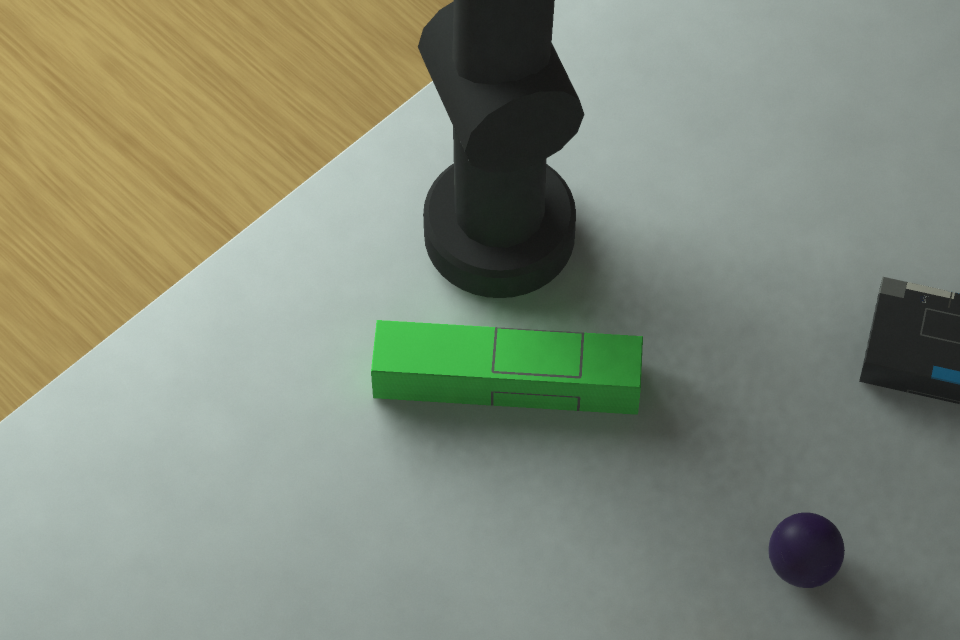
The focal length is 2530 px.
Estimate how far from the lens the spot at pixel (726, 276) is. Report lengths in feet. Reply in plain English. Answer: Roughly 6.0 feet from the viewpoint.
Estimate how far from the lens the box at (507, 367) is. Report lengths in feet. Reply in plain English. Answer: Roughly 5.7 feet from the viewpoint.
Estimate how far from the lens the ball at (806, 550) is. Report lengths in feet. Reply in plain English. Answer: Roughly 5.4 feet from the viewpoint.
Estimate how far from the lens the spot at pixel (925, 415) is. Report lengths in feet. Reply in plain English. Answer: Roughly 5.8 feet from the viewpoint.
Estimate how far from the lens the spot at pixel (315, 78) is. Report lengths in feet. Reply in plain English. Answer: Roughly 8.8 feet from the viewpoint.
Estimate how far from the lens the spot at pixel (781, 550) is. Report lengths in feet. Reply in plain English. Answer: Roughly 5.5 feet from the viewpoint.
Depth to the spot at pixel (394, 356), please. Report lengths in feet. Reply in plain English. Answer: Looks like 5.7 feet.
